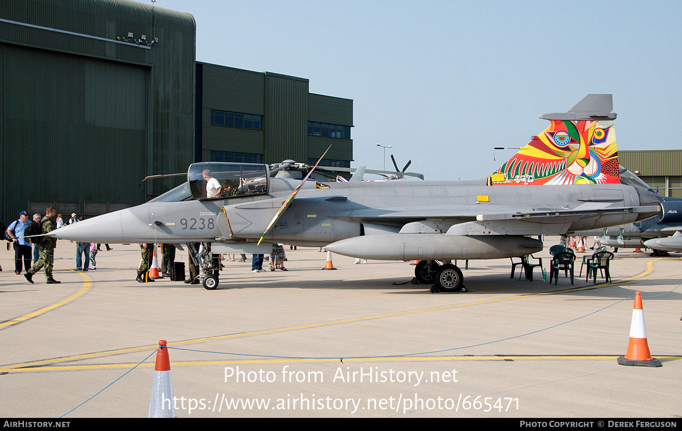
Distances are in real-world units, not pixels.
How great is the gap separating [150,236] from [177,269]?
2.02 metres

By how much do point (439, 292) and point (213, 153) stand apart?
137 feet

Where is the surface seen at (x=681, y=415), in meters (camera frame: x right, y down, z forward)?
(2.71, 1.59, 4.12)

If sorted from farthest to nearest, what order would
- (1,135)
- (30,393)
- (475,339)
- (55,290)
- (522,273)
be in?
(1,135) > (522,273) > (55,290) > (475,339) > (30,393)

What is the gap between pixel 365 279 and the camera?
48.7ft

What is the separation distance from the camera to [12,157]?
4097 cm

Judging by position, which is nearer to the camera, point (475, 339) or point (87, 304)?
point (475, 339)

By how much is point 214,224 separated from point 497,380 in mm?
8530

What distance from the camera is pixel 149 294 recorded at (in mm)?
11672

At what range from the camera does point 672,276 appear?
52.1 ft

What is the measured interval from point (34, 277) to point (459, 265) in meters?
14.5

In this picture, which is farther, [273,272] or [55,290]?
[273,272]

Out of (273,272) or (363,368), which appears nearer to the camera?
(363,368)

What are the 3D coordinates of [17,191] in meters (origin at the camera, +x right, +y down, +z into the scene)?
(-25.65, -1.91, 41.12)

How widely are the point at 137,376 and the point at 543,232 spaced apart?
30.9ft

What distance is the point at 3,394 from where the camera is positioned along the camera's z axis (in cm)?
462

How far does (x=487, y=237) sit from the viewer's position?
11.6 metres

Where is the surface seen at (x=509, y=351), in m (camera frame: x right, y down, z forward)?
(2.03, 1.64, 6.25)

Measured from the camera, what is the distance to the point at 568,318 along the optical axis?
28.4ft

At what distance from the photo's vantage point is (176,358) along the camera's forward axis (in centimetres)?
594

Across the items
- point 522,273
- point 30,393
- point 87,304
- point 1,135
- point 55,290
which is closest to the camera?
point 30,393

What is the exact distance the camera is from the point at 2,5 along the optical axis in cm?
3916

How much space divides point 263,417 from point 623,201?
11.9 meters
